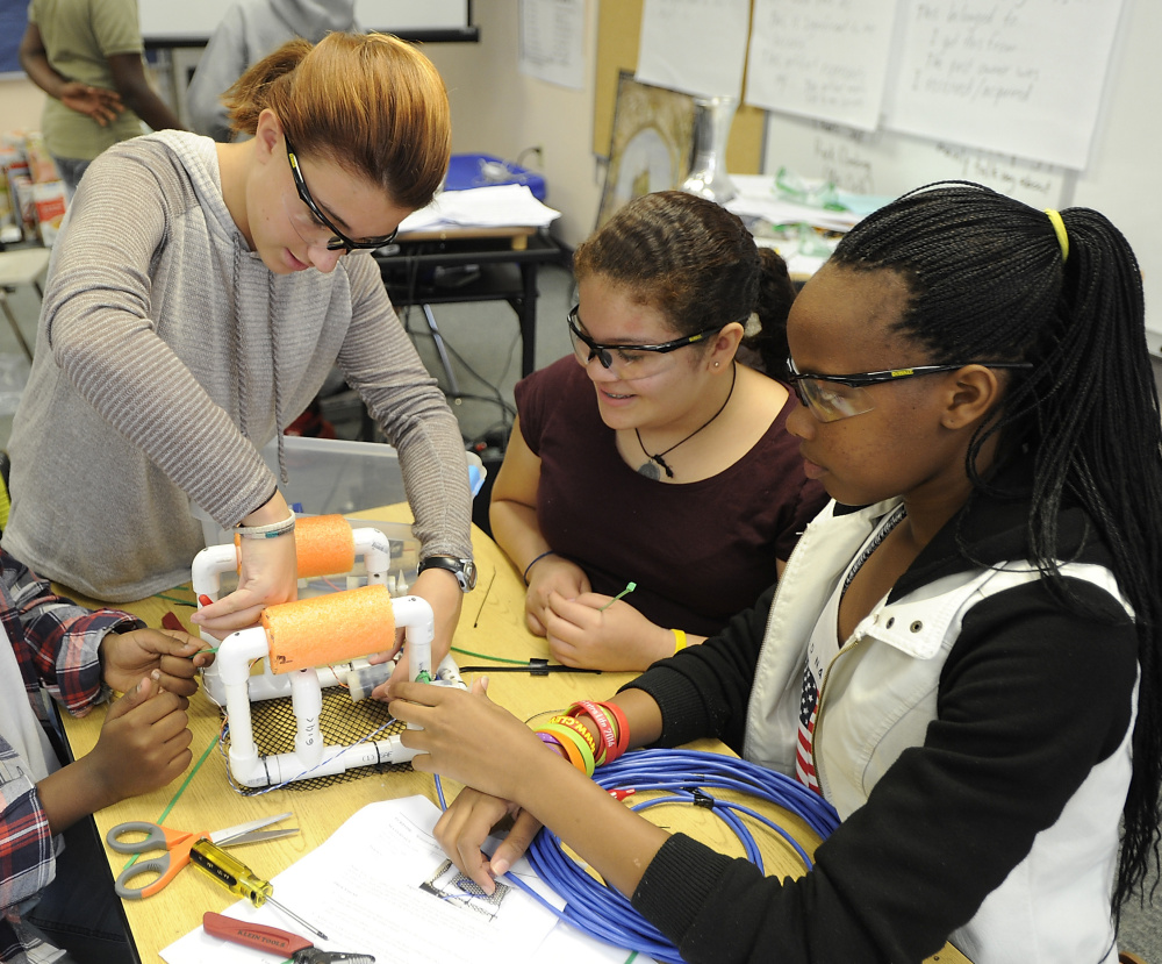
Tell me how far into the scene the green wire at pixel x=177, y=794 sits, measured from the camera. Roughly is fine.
From the viewpoint of this photo, the green wire at pixel x=177, y=794 is 115 centimetres away.

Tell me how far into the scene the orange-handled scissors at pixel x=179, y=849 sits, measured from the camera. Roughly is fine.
From the viewpoint of this photo, the orange-handled scissors at pixel x=179, y=849 is 109 centimetres away.

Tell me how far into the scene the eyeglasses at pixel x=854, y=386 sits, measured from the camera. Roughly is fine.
From the viewpoint of this photo, the eyeglasses at pixel x=854, y=386 is 105 centimetres away.

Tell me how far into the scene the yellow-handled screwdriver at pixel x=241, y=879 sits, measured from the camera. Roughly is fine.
From the viewpoint of this photo, the yellow-handled screwdriver at pixel x=241, y=879 is 106 centimetres away.

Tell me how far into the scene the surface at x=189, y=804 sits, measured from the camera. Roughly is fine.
From the viewpoint of this photo, the surface at x=189, y=804 is 114 centimetres away.

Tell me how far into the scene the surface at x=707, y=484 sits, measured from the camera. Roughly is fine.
From the viewpoint of this photo, the surface at x=707, y=484 is 144 centimetres away.

